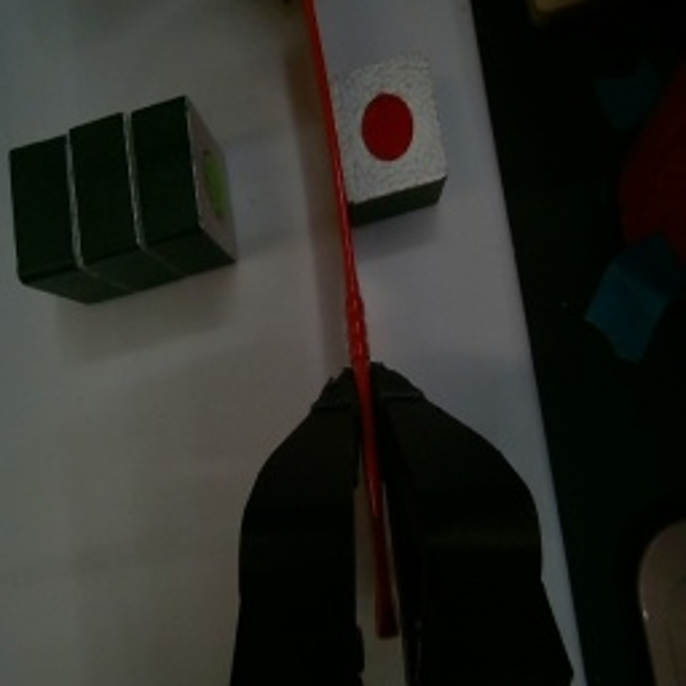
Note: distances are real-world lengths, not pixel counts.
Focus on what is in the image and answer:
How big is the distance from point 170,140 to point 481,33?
0.427 feet

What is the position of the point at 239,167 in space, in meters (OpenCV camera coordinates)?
(-0.045, -0.056, 0.176)

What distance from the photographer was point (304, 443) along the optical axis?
3.68 inches

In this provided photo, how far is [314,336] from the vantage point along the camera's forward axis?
6.66 inches

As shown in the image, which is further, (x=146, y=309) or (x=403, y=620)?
(x=146, y=309)

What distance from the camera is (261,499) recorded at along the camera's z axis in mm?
76

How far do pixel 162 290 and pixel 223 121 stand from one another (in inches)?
2.36

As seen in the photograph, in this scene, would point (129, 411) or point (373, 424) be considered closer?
point (373, 424)

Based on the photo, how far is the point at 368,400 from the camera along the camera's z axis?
12.1cm

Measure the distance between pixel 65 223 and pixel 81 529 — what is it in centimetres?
9.5

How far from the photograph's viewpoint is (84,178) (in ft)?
0.451

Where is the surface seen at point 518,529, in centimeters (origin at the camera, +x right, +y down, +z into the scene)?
(3.0, 2.4, 7.2)

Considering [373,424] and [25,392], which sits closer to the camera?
[373,424]

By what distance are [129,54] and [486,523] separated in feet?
0.675

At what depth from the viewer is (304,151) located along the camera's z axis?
17.5 cm

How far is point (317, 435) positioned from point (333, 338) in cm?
7.5

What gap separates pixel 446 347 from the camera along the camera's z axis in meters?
0.168

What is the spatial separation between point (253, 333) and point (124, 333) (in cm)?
5.6

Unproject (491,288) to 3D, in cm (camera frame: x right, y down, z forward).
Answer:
(5.9, -1.7, 16.8)

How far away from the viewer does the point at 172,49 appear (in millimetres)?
184

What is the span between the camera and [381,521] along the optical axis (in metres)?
0.113
